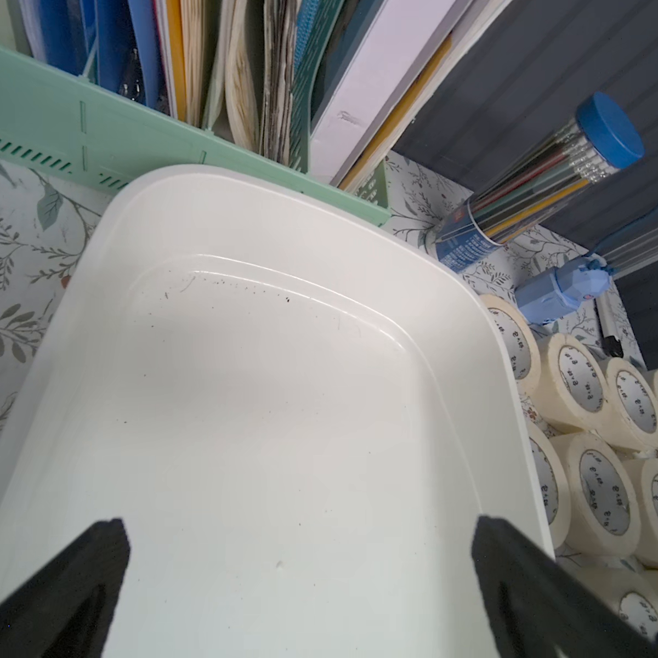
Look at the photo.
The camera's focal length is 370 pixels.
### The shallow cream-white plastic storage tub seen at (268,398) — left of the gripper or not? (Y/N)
Y.

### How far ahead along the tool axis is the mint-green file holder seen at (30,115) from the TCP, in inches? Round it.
9 in.

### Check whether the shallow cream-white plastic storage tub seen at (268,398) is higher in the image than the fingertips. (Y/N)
Y.

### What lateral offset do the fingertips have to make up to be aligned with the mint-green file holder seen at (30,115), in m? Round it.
Left: 0.18 m.

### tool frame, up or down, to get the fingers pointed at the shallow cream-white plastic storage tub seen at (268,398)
Down.

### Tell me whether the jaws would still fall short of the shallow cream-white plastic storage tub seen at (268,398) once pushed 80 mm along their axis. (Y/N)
Y.

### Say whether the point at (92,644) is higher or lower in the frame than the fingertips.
Lower.

